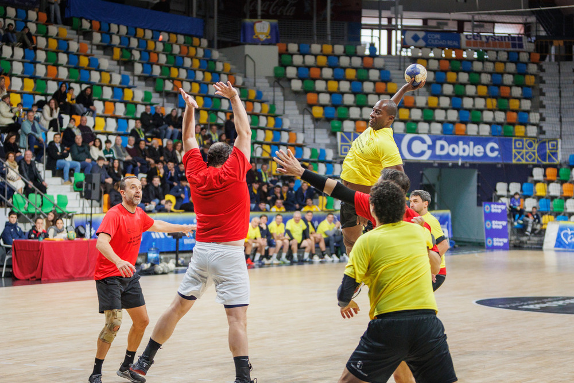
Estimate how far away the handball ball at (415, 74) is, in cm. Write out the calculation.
Edges: (415, 63), (415, 86)
Physical span ≈ 22.4 cm
Span in pixels = 86 − 63 = 23 px
Focal length ≈ 690 px
Depth = focal length × physical span ÷ span in pixels = 690 × 22.4 ÷ 23 = 672.0 cm
